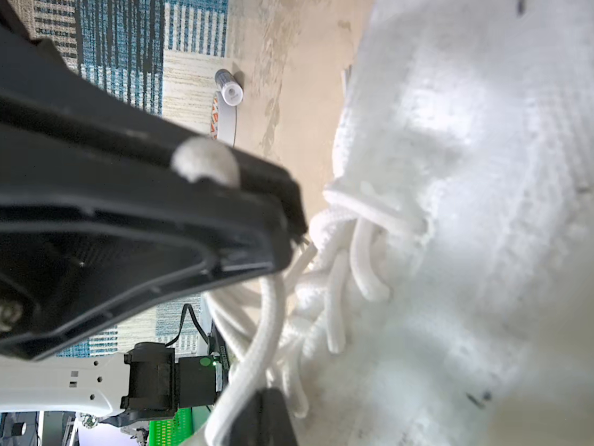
In the wrist view, how should the gripper be shifted to sit in line with the white sneaker? (in cm) 5.4 cm to the right, 7.0 cm up
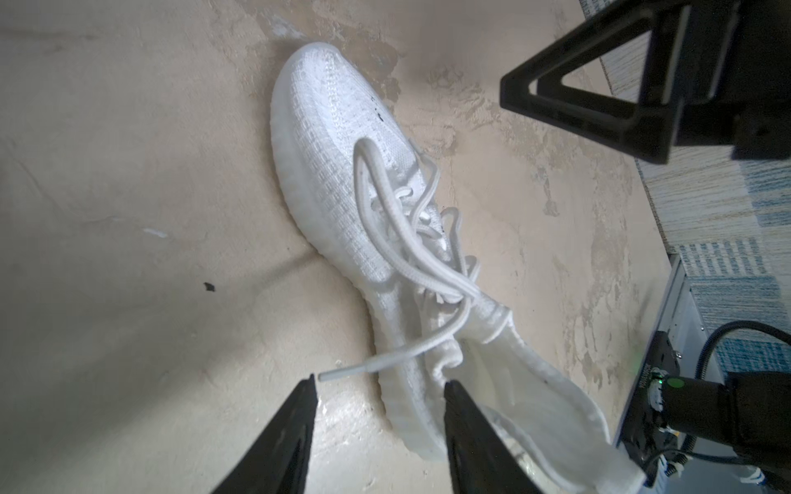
In the wrist view, how should the gripper be shifted to sit in line with the white sneaker? (in cm) 1.8 cm to the left, 6.3 cm up
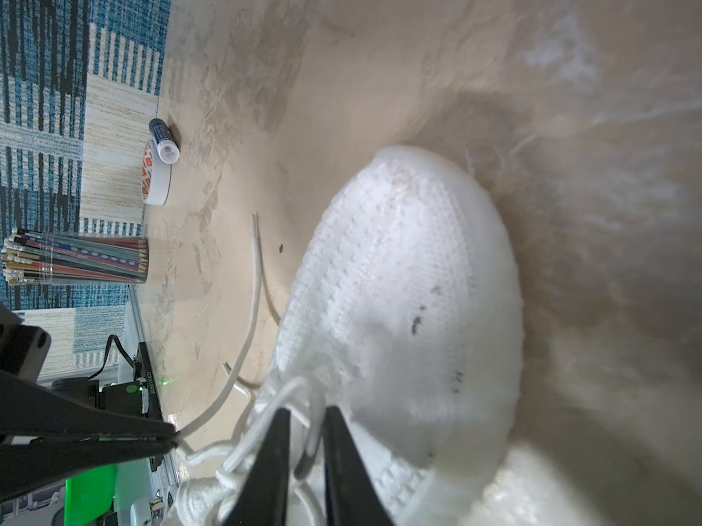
In the wrist view, how should the gripper be shifted to sit in line with the white sneaker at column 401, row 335? (in cm) 3.0 cm to the right, 2.6 cm up
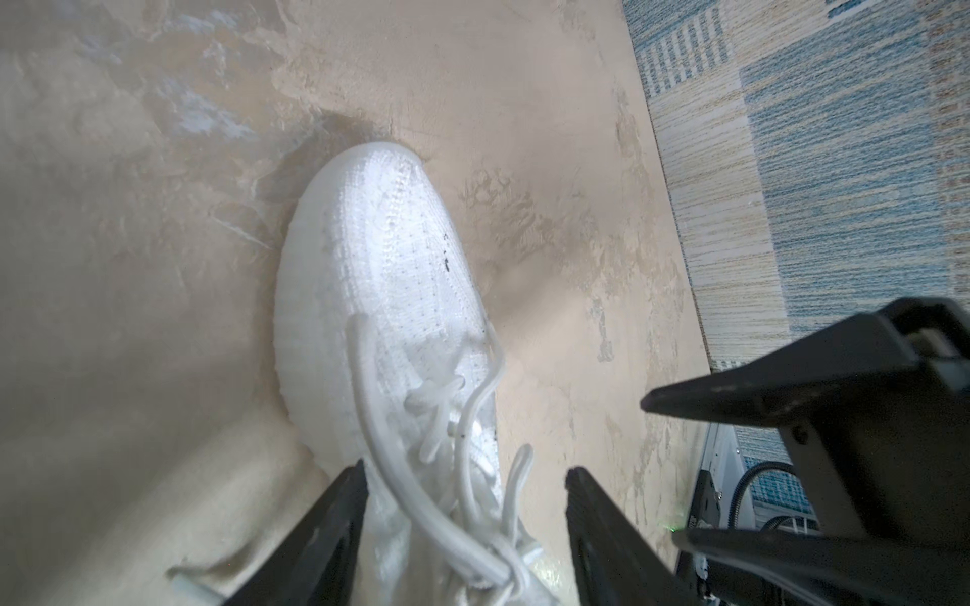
In the wrist view, how should the gripper be shifted to sit in line with the white sneaker? (in cm) 2.4 cm to the left, 2.0 cm up
